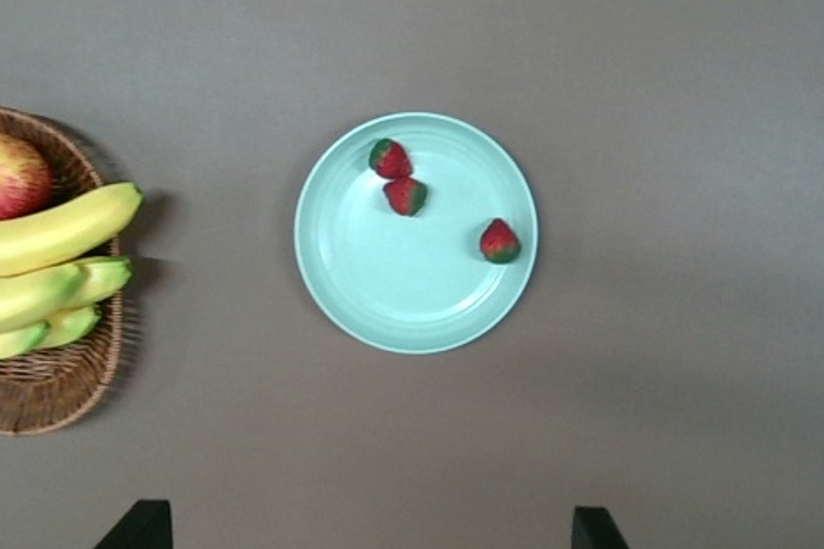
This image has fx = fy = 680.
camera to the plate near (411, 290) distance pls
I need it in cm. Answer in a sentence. Its depth is about 58.1 centimetres.
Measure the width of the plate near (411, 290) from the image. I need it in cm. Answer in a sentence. I'd estimate 20.1 centimetres.
